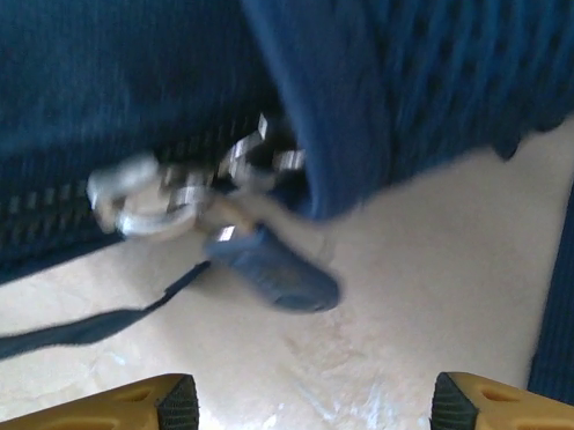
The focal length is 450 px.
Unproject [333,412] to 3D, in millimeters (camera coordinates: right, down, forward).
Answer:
(19, 79, 176)

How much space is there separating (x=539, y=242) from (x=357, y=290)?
7.4cm

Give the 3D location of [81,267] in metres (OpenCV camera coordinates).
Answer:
(-0.133, 0.034, 0.301)

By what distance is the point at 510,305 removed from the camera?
15.9 cm

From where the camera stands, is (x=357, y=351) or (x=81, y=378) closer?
(x=357, y=351)

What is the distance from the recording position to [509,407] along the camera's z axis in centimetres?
7.1

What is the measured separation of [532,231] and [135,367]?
7.96 inches

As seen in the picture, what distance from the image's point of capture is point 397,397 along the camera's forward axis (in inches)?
6.56

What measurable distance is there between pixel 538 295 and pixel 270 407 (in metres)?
0.12

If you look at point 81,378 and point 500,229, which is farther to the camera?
point 81,378

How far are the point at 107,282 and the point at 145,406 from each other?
0.731 ft

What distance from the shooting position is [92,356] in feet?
0.86

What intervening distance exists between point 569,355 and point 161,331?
189 millimetres

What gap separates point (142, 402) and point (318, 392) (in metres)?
0.12

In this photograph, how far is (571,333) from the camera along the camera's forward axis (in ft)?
0.47

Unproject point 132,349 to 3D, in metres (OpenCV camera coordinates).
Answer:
(-0.083, 0.073, 0.246)

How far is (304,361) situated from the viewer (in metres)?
0.19

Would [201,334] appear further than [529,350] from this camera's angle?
Yes

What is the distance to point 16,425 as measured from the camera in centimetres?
7.1

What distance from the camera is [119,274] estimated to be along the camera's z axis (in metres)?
0.28

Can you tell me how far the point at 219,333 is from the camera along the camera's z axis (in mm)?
220
